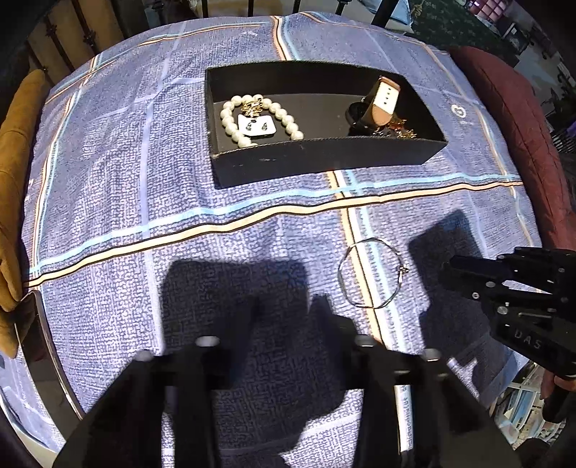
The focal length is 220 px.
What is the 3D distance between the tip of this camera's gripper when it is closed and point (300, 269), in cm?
2.2

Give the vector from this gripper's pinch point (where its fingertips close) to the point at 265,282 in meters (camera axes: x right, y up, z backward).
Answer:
(-0.014, 0.010, -0.005)

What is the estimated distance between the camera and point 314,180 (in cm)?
16.0

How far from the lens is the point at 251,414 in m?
0.109

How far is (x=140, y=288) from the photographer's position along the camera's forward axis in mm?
121

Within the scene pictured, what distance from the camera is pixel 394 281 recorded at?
0.484 ft

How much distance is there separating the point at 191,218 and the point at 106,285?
8.1 cm

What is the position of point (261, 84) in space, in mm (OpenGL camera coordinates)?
(-22, 138, -156)

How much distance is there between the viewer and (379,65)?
8.25 inches

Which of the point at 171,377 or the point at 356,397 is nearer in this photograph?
the point at 171,377

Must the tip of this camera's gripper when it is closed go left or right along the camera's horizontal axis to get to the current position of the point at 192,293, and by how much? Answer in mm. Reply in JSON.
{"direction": "left", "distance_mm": 59}

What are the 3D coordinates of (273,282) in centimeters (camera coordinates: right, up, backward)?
(-0.9, -2.5, -13.6)

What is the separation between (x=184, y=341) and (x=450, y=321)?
0.204 m

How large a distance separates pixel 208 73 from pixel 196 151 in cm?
6.5

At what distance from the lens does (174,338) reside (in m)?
0.118

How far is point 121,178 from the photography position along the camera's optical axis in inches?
5.25

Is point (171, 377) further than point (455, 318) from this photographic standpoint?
No

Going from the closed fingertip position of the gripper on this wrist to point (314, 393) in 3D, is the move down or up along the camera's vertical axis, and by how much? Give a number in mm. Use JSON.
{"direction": "down", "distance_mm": 63}

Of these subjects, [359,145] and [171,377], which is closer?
[171,377]

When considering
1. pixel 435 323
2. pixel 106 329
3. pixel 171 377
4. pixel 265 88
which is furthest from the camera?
pixel 265 88

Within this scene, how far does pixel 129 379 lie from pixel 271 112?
203 millimetres

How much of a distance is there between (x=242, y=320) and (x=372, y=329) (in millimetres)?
87

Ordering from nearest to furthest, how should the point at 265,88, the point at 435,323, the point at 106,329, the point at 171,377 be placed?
the point at 171,377 → the point at 106,329 → the point at 435,323 → the point at 265,88

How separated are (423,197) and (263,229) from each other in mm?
146

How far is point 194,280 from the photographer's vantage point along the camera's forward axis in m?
0.129

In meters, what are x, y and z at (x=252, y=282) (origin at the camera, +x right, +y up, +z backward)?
(-0.022, -0.025, -0.134)

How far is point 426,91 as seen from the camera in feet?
0.704
